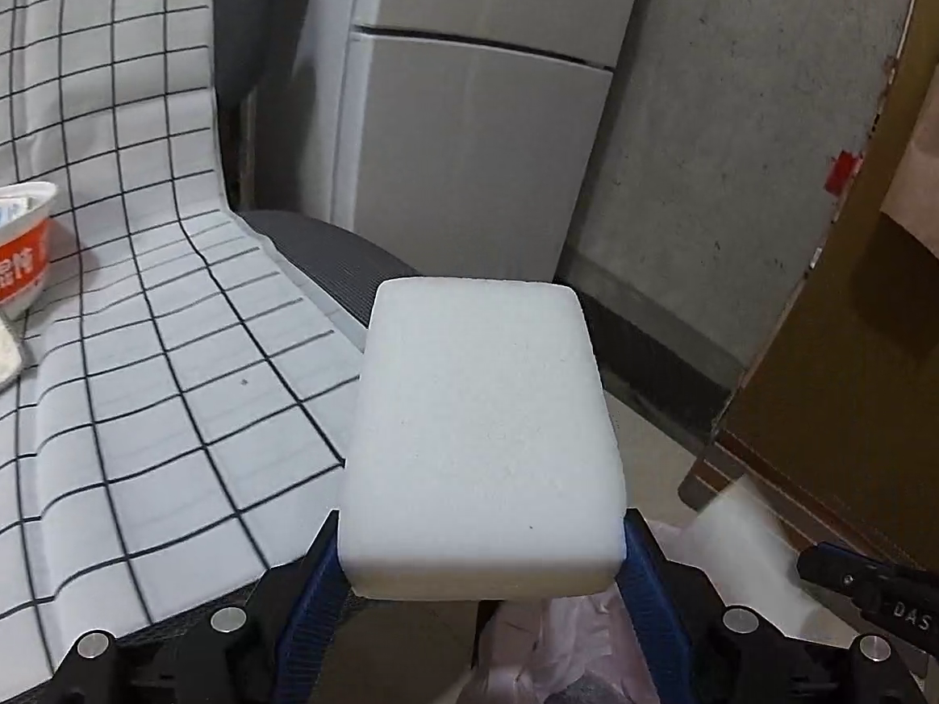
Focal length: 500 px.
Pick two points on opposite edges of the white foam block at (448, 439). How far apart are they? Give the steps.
True size: about 6.7 cm
Edges: (352, 439), (615, 439)
Apparent size = 615 - 352 = 263 px
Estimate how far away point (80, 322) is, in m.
0.23
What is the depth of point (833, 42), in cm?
48.6
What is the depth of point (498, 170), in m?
0.65
